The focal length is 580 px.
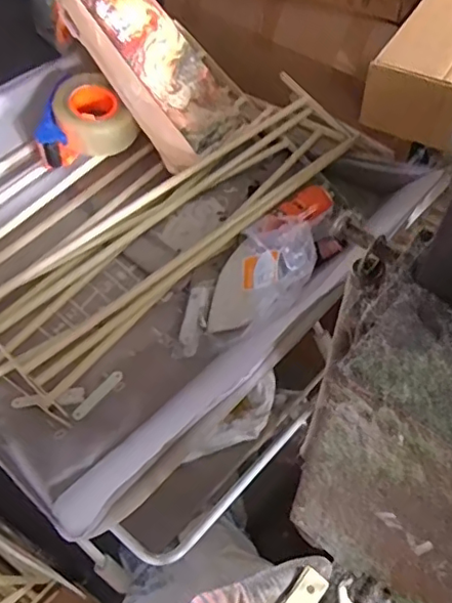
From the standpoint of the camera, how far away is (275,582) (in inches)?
14.51

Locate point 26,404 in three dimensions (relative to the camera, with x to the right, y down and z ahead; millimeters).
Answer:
(-288, 151, 850)

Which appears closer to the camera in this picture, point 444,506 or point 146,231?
point 444,506

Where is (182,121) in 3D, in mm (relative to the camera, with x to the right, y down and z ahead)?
(-67, -287, 964)

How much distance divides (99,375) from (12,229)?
30.4cm

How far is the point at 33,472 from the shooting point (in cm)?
76.3

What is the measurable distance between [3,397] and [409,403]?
82.6cm

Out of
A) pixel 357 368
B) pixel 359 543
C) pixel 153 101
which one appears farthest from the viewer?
pixel 153 101

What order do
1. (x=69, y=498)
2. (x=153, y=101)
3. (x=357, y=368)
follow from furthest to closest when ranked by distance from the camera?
(x=153, y=101), (x=69, y=498), (x=357, y=368)

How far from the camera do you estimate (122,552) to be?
1.324 m

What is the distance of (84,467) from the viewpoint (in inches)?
29.73

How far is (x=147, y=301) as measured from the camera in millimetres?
893

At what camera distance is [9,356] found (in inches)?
34.93

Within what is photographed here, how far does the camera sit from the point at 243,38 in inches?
62.72

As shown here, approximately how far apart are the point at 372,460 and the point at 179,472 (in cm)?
129.1

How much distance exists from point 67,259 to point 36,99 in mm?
289

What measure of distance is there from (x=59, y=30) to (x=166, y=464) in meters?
0.815

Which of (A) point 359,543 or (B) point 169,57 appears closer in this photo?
(A) point 359,543

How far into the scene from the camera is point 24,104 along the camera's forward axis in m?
1.022

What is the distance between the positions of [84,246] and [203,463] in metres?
0.660

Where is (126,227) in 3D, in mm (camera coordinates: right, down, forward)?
(-160, -118, 971)

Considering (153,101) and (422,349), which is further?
(153,101)

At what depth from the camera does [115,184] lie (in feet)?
3.508
